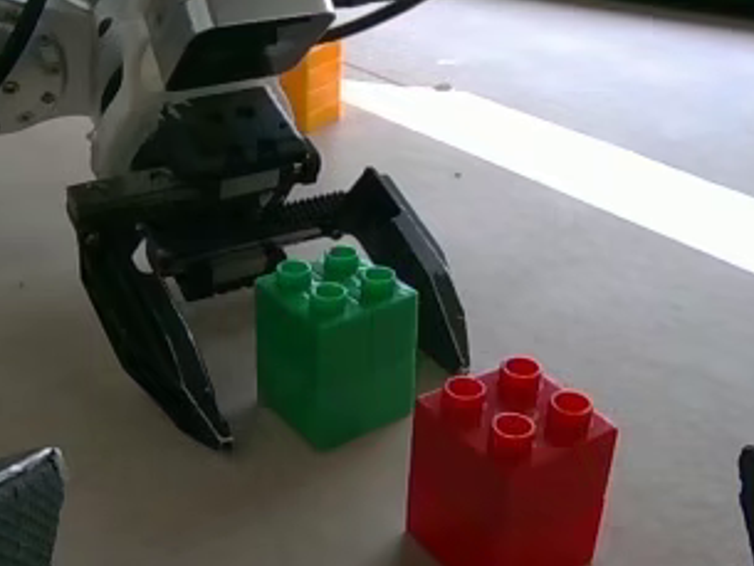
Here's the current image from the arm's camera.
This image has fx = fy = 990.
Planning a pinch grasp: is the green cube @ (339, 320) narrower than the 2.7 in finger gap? Yes
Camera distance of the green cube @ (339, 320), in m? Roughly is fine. It's roughly 0.23 m from the lens.
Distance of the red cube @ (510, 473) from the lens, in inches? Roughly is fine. 7 in.
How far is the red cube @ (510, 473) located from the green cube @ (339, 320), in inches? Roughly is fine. Around 3 in, point to point.
